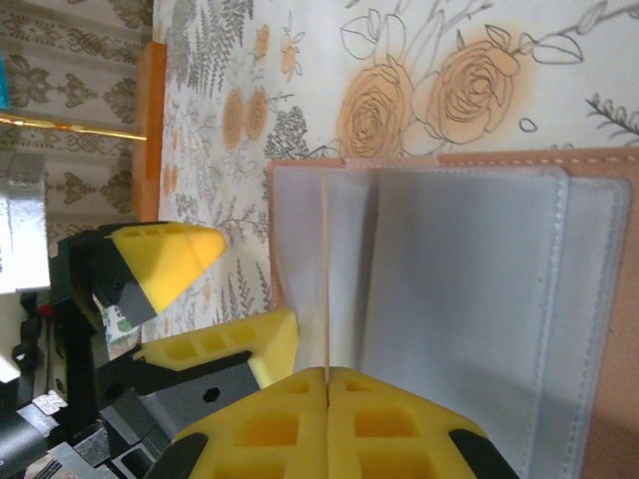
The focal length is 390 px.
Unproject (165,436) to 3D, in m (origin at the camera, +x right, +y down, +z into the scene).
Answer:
(-0.053, 0.067, 0.131)

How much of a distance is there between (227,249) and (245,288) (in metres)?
0.04

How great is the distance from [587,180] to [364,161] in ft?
0.24

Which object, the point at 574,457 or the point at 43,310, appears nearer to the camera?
the point at 574,457

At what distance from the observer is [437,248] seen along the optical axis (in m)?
0.11

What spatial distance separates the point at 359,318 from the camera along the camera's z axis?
0.14m

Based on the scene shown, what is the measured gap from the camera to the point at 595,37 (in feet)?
0.26

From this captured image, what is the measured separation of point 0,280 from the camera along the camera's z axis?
0.12m

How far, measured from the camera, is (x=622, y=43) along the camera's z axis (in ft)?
0.24

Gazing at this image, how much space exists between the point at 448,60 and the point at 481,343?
0.08m

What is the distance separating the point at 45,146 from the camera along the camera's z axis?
561mm

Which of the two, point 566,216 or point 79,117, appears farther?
point 79,117

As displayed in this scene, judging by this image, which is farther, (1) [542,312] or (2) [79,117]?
(2) [79,117]

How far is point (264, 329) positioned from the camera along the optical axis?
153mm

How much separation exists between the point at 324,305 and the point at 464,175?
0.07 metres

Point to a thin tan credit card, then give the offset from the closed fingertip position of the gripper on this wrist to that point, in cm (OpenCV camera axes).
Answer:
[325, 260], offset (0.0, -2.7, 6.0)

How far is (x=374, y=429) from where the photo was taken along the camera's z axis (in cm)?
7.3

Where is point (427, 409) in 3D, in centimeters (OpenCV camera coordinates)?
(1.9, 3.1, 6.9)
